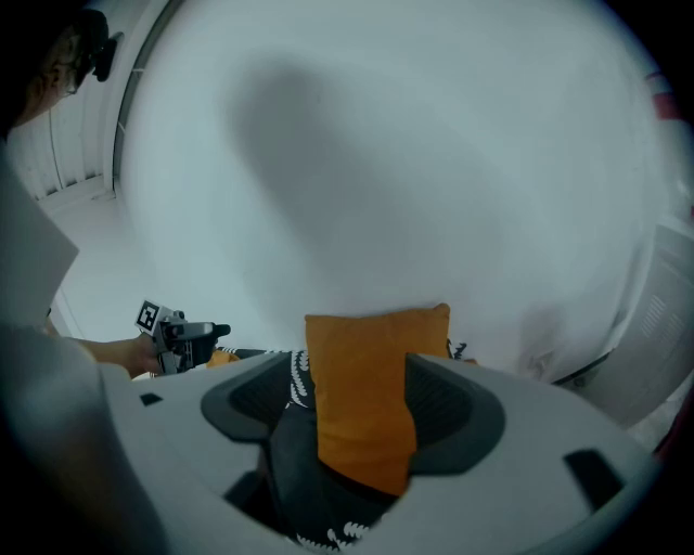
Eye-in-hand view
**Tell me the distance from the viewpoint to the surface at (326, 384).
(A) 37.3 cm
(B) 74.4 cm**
A

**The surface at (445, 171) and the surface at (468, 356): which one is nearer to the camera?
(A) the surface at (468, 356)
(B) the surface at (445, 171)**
B

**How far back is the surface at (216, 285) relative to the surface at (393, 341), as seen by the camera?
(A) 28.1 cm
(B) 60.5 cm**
A

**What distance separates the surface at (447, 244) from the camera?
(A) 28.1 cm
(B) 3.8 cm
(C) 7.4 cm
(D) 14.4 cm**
A

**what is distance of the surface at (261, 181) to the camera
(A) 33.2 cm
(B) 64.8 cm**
A

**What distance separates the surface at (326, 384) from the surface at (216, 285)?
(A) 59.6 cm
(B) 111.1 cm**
A

